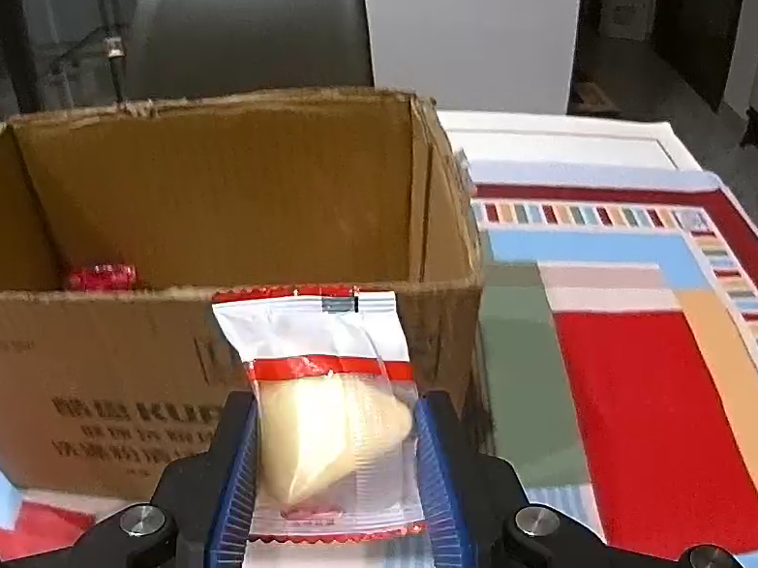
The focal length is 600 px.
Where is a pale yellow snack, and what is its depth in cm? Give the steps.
Location: (319, 426)
Edges: (329, 376), (340, 479)
Apparent span = √((340 - 329)² + (479 - 376)²) = 104 px
True span ≈ 2.1 cm
Depth = focal length · true span / apparent span = 600 · 2.1 / 104 = 12.1 cm
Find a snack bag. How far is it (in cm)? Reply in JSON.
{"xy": [325, 356], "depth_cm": 12.5}
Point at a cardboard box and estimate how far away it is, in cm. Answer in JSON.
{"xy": [77, 391], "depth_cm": 20.9}
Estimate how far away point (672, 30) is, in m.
2.736
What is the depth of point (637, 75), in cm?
263.0
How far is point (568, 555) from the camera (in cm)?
6.6
